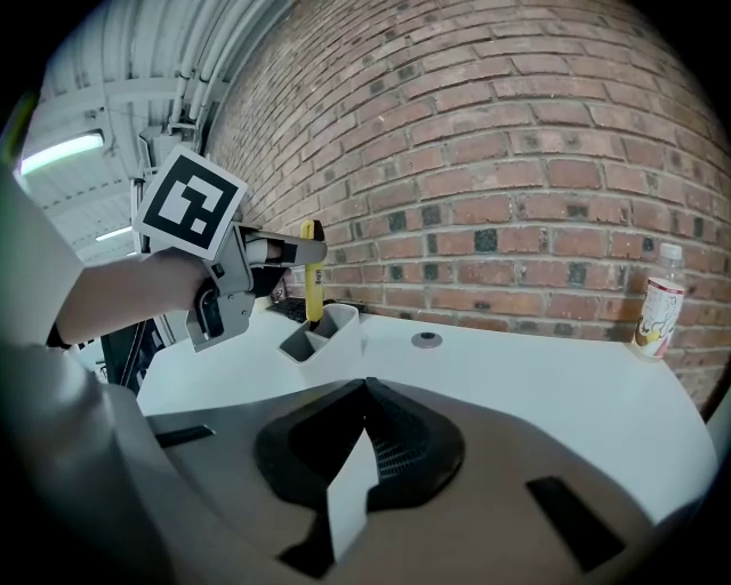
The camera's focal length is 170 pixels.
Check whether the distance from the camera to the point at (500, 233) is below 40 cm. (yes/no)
yes
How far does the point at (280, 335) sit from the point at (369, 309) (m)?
0.252 m
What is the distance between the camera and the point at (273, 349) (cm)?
35.8 cm
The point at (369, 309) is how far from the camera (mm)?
485 mm
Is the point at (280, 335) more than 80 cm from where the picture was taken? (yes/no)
no
